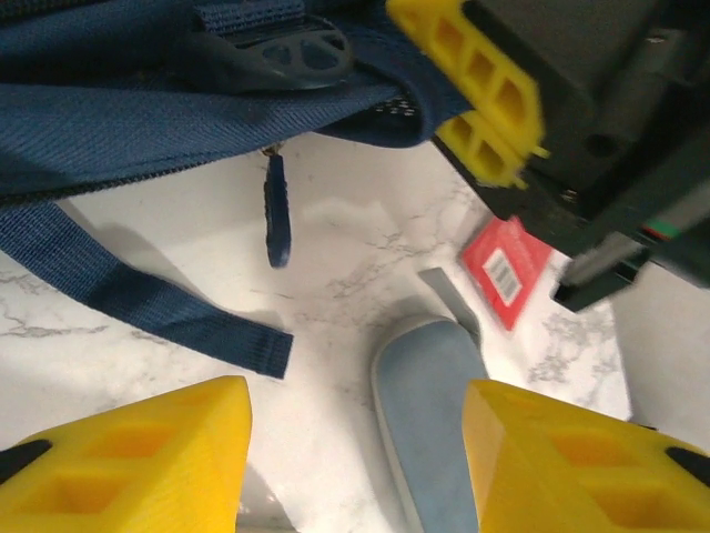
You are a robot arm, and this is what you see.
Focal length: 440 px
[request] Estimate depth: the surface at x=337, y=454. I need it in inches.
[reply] 9.6 in
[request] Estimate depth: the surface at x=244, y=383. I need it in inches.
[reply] 3.6 in
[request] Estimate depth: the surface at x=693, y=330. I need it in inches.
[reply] 18.4 in
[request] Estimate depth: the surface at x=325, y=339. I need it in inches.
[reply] 9.8 in
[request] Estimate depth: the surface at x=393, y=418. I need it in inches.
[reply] 9.6 in
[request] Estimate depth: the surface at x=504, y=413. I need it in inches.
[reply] 2.9 in
